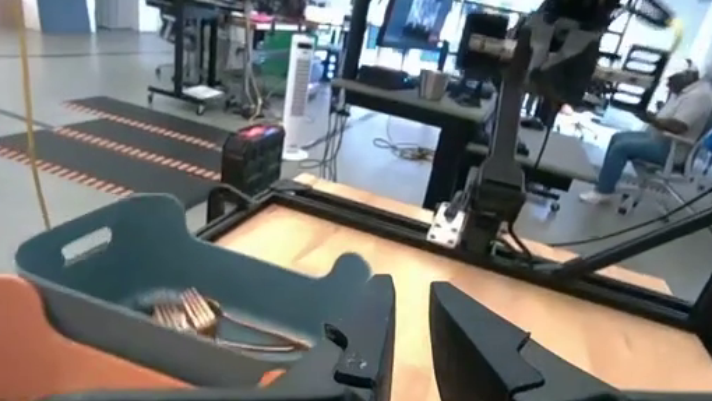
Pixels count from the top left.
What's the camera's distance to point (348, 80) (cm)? Approximately 136.4 cm.
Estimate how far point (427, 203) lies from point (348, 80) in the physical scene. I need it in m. Approximately 0.437 m.
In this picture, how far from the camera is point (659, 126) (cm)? Approximately 348.7 cm.
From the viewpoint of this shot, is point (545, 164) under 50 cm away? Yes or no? No.
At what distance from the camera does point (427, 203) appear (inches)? Approximately 54.1 in.
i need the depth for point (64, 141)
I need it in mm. Approximately 3091 mm.
